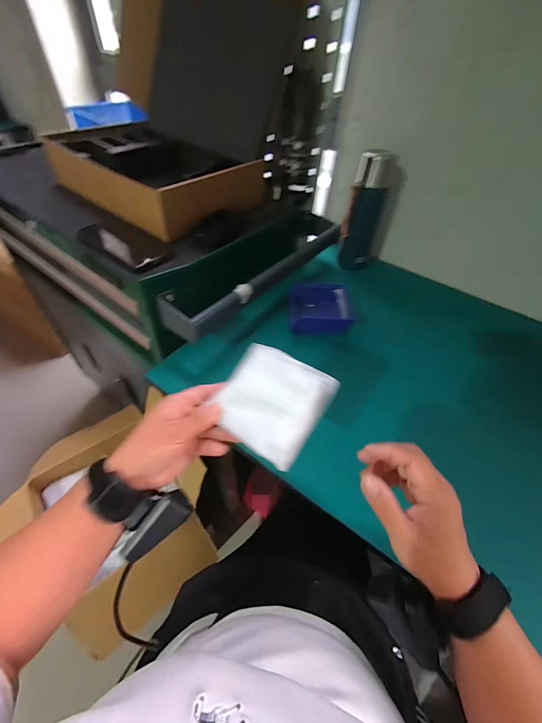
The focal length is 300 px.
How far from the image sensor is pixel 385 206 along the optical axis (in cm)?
63.1

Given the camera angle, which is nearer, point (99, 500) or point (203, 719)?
point (203, 719)

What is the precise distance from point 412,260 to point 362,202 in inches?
8.10

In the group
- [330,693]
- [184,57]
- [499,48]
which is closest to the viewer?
[330,693]

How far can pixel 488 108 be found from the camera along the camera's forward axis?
57.7cm

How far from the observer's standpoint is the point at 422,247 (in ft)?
2.334

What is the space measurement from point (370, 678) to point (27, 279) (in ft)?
3.509

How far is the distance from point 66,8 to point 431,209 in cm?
139.0

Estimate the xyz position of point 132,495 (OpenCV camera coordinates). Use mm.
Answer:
(-127, 122, 277)

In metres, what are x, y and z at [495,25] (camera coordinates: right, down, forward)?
(0.400, -0.597, 0.542)

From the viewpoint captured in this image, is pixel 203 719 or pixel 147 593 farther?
pixel 147 593

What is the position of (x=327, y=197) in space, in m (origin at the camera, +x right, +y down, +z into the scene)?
(0.137, -0.400, 0.743)

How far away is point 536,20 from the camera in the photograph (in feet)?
1.647

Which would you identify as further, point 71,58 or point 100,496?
point 71,58

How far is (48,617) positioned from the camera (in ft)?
0.842

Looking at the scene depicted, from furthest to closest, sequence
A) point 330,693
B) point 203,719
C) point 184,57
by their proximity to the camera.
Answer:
point 184,57, point 330,693, point 203,719

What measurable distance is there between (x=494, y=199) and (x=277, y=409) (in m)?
0.621

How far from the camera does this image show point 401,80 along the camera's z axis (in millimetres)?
666

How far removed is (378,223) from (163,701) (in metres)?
0.753

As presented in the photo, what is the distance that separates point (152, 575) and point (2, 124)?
6.138 feet

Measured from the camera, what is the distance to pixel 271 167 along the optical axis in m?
0.711

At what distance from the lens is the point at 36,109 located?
113.6cm

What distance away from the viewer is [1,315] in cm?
163.9
